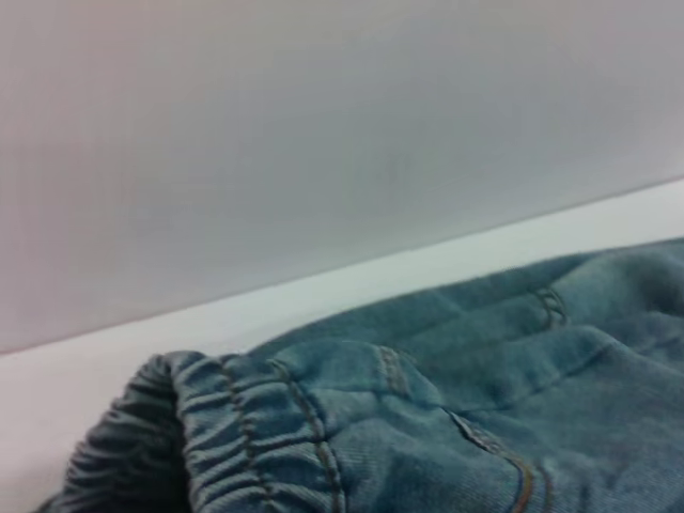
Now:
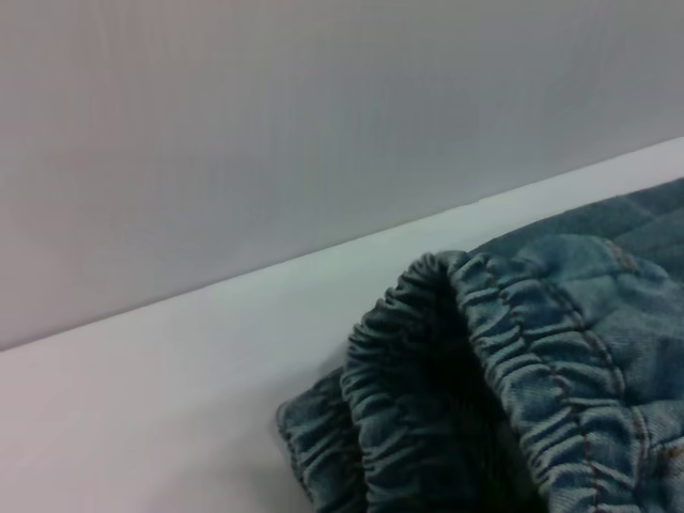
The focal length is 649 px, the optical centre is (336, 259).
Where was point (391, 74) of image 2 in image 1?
[174, 141]
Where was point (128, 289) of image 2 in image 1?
out of view
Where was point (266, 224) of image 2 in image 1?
[28, 286]
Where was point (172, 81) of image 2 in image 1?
out of view
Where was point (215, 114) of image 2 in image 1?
out of view
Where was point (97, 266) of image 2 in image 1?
out of view
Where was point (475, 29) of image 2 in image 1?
[267, 106]
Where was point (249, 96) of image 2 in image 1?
out of view
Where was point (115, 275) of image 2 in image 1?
out of view
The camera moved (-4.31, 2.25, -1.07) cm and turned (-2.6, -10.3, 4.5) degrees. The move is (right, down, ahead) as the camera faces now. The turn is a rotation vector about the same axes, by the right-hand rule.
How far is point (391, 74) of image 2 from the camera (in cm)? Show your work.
In image 1: (174, 141)
Lens distortion: small
Corrected for the turn = (174, 141) rotated by (2.6, 10.3, -4.5) degrees = (283, 123)
Shift in x = 283 − 391 = -108 px
Pixels from centre = 283 − 336 = -53 px
Depth = (focal length × move right − pixels from centre × move ahead) ÷ shift = (649 × (-4.31) − (-53) × (-1.07)) ÷ (-108) = (-2797.19 − 56.71) ÷ (-108) = -2853.9 ÷ (-108) = 26.4 cm
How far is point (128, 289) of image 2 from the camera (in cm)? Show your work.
In image 1: out of view, so can't triangulate
Depth by eye ≈ 29.0 cm
